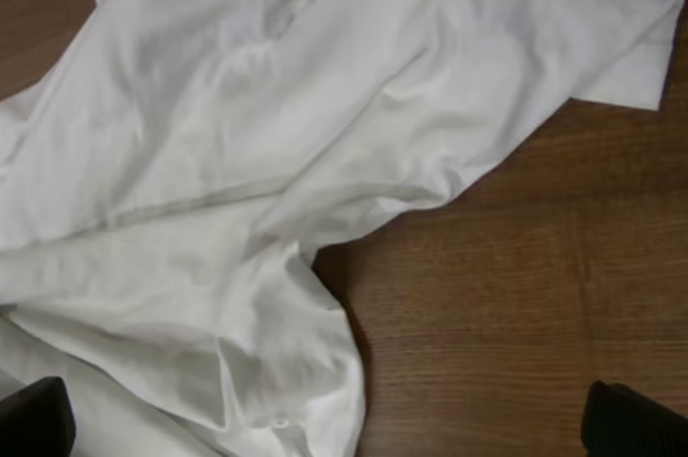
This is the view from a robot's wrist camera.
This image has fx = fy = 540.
### how far the white garment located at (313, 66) from gripper fingers
1. 0.380 meters
2. 0.090 meters
3. 0.185 meters
4. 0.783 meters
3.

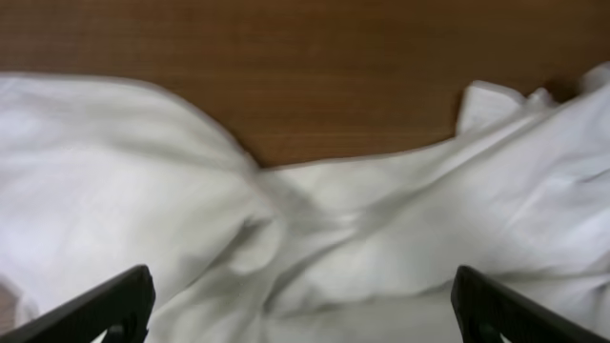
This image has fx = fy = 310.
### how far the white garment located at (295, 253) from gripper fingers
1. 0.093 meters
2. 0.159 meters
1.

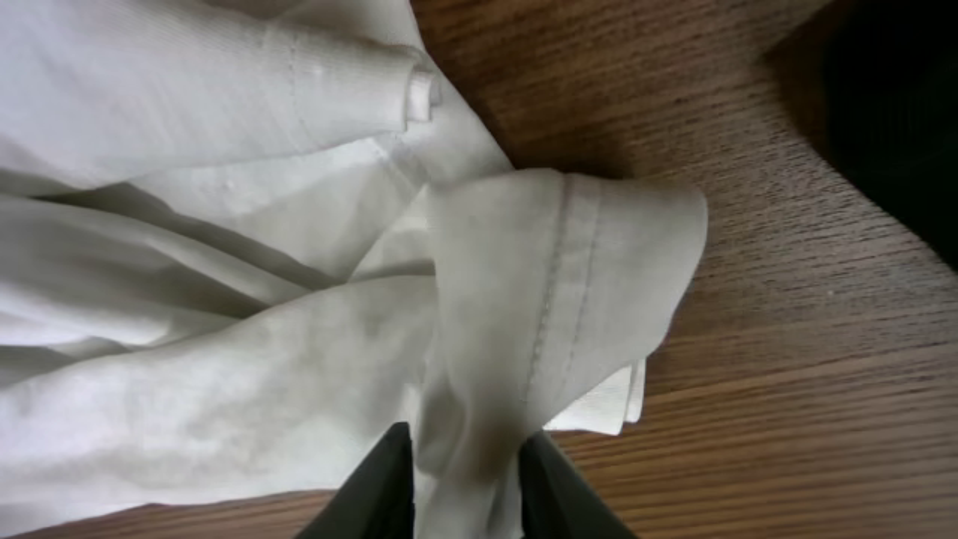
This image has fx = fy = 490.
### how far the white garment located at (297, 277) from gripper fingers
1. 0.103 meters
2. 0.071 meters
2.

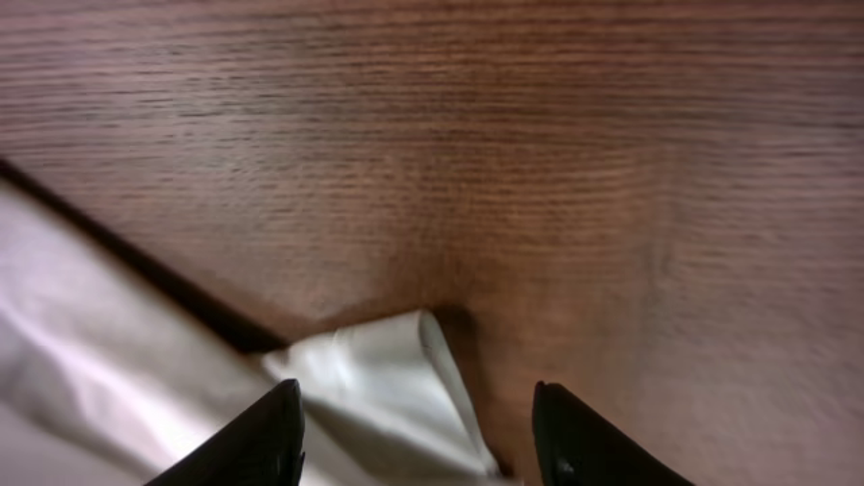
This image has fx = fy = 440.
### how far the white garment located at (124, 378) from gripper fingers
1. 0.058 meters
2. 0.095 meters
2.

